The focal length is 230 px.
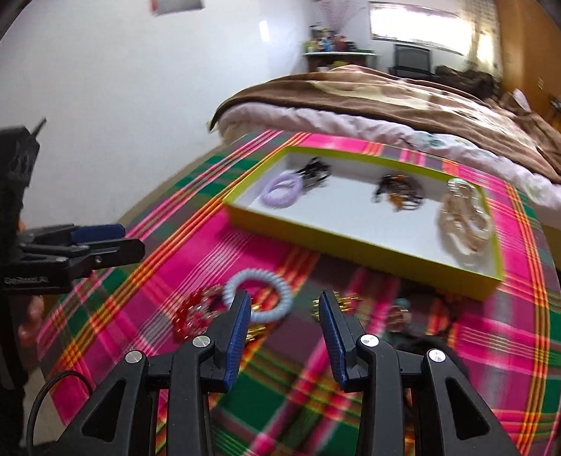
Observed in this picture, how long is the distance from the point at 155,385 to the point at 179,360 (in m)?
0.016

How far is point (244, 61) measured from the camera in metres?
1.507

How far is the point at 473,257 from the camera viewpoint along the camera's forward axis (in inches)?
6.75

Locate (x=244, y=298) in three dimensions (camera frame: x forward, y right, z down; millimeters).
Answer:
(109, -18, 34)

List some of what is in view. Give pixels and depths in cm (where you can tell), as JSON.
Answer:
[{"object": "red beaded bracelet", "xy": [194, 314]}, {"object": "yellow-rimmed tray", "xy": [360, 246], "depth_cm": 17.7}, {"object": "beige clip", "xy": [465, 220], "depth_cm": 16.9}, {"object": "brown blanket", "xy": [416, 96], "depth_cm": 86.6}, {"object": "pale blue coil hair tie", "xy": [258, 291]}, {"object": "brown clip", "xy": [398, 188], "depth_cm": 24.9}]

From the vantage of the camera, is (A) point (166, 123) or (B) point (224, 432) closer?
(B) point (224, 432)

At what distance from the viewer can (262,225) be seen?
226 mm

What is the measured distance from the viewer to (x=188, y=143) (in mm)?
1403

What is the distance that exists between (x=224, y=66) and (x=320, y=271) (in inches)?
69.83

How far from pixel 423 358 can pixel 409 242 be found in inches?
6.31

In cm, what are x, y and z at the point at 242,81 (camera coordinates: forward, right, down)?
(157.9, -30.5, -118.6)

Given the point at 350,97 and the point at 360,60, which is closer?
the point at 350,97

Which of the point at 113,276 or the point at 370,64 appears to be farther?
the point at 370,64

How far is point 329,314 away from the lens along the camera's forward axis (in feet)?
0.317

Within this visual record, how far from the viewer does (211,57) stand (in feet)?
4.132

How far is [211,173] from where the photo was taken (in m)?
0.365

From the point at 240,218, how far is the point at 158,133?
1.321 m

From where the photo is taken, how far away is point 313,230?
0.192 meters
